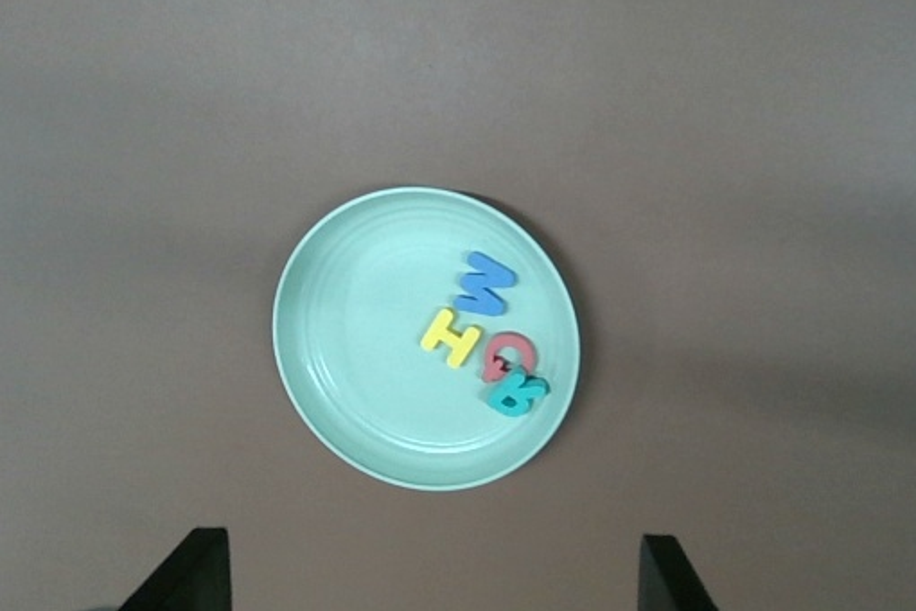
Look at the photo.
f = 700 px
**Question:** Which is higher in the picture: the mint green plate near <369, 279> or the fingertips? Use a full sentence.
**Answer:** The mint green plate near <369, 279> is higher in the picture.

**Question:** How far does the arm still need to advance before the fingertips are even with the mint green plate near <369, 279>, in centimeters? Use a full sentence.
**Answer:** The remaining forward travel before the fingers are even with the mint green plate near <369, 279> is 30.0 cm.

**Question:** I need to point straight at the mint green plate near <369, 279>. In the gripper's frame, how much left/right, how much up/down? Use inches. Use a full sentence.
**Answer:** To center the mint green plate near <369, 279> on the tool axis, the gripper moves 2.5 in left and 2.1 in up.

